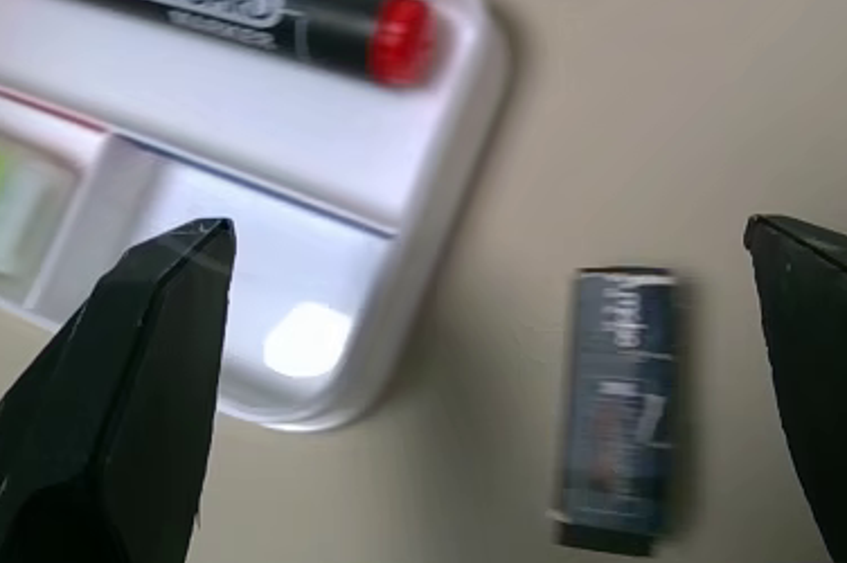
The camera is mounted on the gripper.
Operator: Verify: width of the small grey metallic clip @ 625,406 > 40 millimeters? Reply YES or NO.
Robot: NO
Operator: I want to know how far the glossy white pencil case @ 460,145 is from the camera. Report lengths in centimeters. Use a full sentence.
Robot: The estimated depth of the glossy white pencil case @ 460,145 from the camera is 15.8 centimeters.
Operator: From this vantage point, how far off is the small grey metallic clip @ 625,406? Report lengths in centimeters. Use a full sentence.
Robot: In camera coordinates, the small grey metallic clip @ 625,406 has a depth of 13.4 centimeters.
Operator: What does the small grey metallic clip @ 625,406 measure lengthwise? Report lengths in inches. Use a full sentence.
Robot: From one end to the other, the small grey metallic clip @ 625,406 is roughly 1.8 inches.
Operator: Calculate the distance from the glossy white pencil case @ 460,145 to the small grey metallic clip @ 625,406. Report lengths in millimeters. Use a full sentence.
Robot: From the glossy white pencil case @ 460,145 to the small grey metallic clip @ 625,406 it is 53 millimeters.
